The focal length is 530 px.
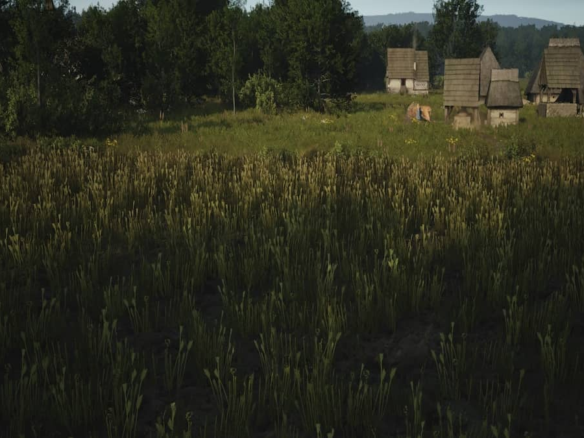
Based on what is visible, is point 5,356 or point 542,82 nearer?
point 5,356

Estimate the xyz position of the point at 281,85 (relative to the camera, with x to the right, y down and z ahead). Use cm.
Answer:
(-61, -760, 3032)

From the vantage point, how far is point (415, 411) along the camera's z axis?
2.86 m

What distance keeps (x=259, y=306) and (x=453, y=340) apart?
159cm

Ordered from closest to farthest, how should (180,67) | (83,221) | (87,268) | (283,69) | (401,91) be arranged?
(87,268) → (83,221) → (180,67) → (283,69) → (401,91)

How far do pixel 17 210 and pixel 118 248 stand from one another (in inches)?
80.2

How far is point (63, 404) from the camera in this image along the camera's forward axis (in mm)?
3018

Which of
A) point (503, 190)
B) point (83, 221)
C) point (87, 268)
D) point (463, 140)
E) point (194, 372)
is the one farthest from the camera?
point (463, 140)

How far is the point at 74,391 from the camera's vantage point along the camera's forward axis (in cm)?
320

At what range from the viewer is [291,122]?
23.6 m

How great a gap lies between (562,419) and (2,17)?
71.4 ft

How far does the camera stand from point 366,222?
6.98m

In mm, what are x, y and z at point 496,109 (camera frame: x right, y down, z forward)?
(8971, -4820, 23378)

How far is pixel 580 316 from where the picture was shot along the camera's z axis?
4406 mm

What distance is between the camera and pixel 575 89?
35.2 meters

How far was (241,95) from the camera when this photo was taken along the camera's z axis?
31031 mm

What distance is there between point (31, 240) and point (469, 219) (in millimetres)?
5463

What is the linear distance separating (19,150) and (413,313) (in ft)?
38.6

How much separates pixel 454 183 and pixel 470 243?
12.6 feet

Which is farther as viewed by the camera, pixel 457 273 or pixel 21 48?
pixel 21 48

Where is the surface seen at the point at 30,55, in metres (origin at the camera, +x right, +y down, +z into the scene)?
(-8.38, -5.24, 17.14)

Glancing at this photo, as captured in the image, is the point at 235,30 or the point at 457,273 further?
the point at 235,30

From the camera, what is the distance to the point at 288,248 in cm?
562
